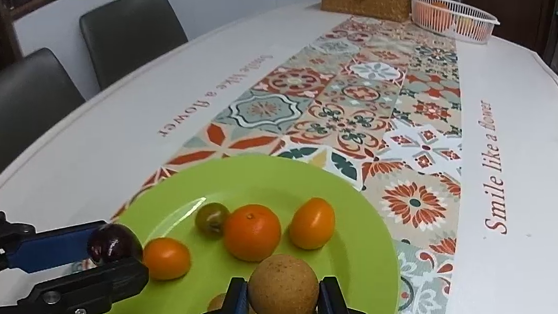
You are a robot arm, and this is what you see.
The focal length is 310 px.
- To stop the purple fruit @ (112, 243) from being pushed sideways into the orange @ (252, 229), which side of the purple fruit @ (112, 243) should a stopper go on, right or left, as the camera sees it?
= right
- Is the claim 'the purple fruit @ (112, 243) is not on the left side of the photo' correct?
= no
- If a fog effect that thickens with distance were added to this image, which of the orange @ (252, 229) or the purple fruit @ (112, 243) would look more washed out?
= the orange
- If a depth map placed the tan round fruit @ (283, 286) at the distance where the orange @ (252, 229) really is, would the mapped distance for the tan round fruit @ (283, 286) be too high or too low?
= too high
